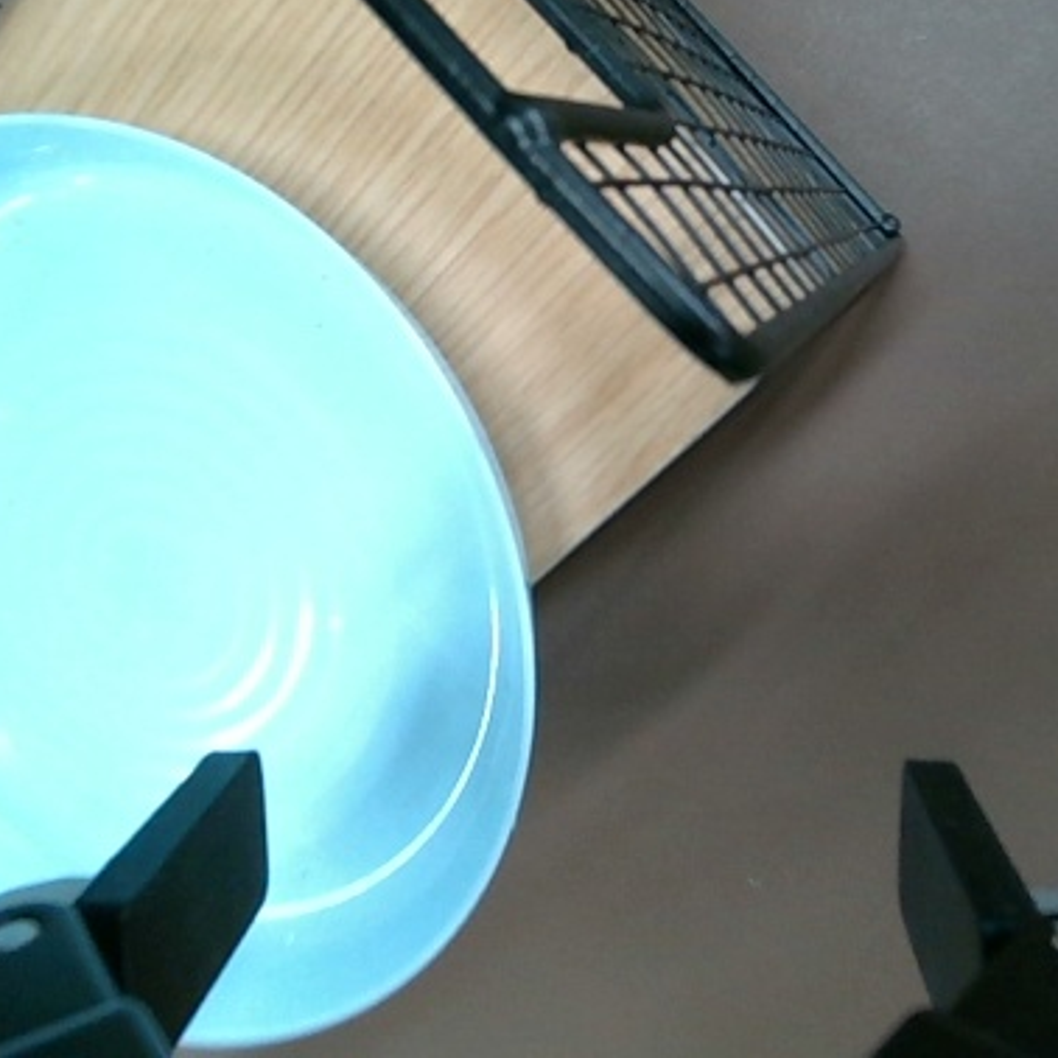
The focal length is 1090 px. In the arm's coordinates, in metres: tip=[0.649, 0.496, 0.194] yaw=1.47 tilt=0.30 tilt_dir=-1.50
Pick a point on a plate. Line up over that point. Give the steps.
Plate: at (132, 491)
Going straight down, the gripper lands at: (803, 473)
Gap right in the picture ≈ -0.113 m
Gap up in the picture ≈ 0.031 m
Picture right, in the arm's axes = (cos(yaw), sin(yaw)) = (cos(1.47), sin(1.47)) = (0.101, 0.995)
Picture up, in the arm's axes = (-sin(yaw), cos(yaw)) = (-0.995, 0.101)
Move = gap right × picture right + gap up × picture up = -0.113 × (0.101, 0.995) + 0.031 × (-0.995, 0.101) = (-0.042, -0.109) m
New position = tip + move = (0.649, 0.496) + (-0.042, -0.109) = (0.607, 0.387) m
Length of the move = √((-0.042)² + (-0.109)²) = 0.117 m
Lined up to begin with (within 0.02 m)? 0.117 ≥ 0.02, so no
